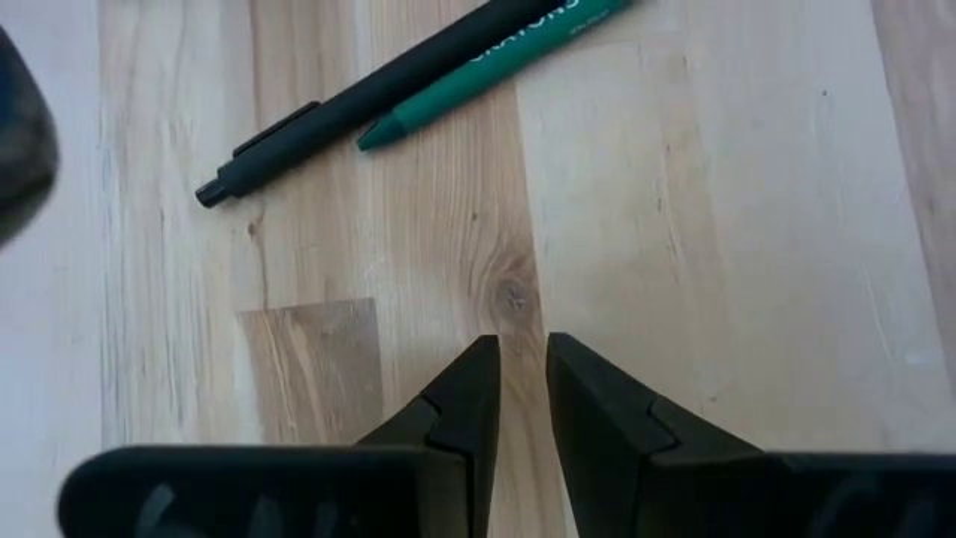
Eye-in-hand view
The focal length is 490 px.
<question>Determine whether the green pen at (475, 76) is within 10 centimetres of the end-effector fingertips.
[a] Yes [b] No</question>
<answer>[a] Yes</answer>
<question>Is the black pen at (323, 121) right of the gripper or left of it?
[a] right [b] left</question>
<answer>[b] left</answer>
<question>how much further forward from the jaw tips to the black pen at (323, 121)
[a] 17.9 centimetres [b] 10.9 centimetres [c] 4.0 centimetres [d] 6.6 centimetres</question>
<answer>[c] 4.0 centimetres</answer>
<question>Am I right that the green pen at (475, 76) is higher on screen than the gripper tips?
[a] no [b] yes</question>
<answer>[b] yes</answer>
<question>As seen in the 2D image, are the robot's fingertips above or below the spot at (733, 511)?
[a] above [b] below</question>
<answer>[a] above</answer>
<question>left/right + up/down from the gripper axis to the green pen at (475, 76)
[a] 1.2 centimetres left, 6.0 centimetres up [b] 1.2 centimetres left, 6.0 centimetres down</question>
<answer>[a] 1.2 centimetres left, 6.0 centimetres up</answer>
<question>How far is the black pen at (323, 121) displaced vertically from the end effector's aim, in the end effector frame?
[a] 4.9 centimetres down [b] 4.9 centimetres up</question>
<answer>[b] 4.9 centimetres up</answer>
